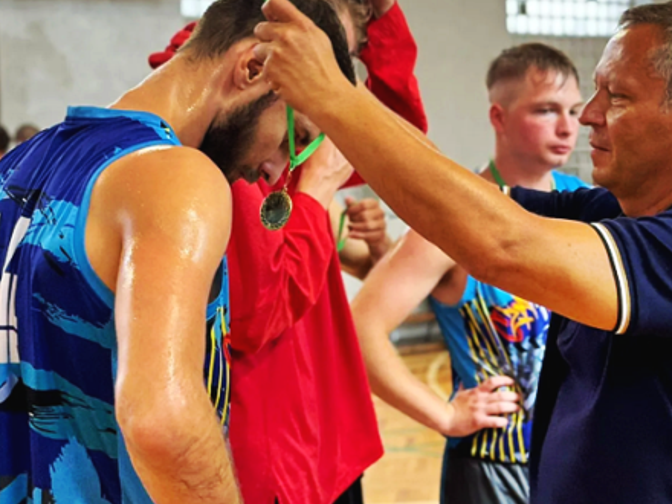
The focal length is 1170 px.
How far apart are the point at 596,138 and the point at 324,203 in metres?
0.63

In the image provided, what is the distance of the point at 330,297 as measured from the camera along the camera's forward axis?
2.52m

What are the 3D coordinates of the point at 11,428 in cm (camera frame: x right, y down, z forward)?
(-47, 26, 173)

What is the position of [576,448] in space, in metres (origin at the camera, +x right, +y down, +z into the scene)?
(0.38, 0.31, 1.80)

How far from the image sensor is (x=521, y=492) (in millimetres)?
2871

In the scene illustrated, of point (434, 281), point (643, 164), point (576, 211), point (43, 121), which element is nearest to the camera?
point (643, 164)

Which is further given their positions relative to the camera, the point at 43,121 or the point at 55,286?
the point at 43,121

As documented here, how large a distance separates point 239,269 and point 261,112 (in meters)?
0.32

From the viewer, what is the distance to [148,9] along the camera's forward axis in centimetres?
1025

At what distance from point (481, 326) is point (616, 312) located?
1380 millimetres

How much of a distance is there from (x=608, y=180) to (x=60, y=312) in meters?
0.89

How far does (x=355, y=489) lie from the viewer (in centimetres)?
283

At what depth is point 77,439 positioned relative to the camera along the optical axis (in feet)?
5.39

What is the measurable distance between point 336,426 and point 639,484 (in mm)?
856

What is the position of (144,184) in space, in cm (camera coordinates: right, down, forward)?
(-25, -9, 154)

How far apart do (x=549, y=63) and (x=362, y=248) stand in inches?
31.6

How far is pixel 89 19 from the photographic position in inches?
391

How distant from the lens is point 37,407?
5.45ft

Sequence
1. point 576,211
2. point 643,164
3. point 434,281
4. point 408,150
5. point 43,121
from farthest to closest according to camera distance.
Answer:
point 43,121
point 434,281
point 576,211
point 643,164
point 408,150

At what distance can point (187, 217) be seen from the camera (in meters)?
1.52

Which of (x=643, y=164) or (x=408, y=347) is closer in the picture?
(x=643, y=164)

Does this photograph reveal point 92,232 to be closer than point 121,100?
Yes

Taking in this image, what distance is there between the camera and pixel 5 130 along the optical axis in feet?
30.2
